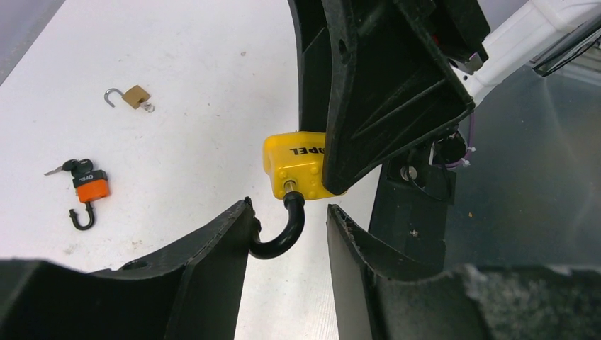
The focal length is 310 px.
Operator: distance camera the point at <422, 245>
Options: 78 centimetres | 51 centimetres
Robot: 51 centimetres
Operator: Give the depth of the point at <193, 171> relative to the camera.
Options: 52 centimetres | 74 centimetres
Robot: 52 centimetres
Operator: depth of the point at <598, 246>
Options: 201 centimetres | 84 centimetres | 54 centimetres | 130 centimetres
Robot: 54 centimetres
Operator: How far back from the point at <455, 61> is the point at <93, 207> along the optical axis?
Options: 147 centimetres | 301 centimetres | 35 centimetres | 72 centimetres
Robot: 35 centimetres
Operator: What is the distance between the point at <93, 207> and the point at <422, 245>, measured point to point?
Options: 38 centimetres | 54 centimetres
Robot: 54 centimetres
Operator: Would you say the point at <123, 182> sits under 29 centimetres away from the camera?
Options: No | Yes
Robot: No
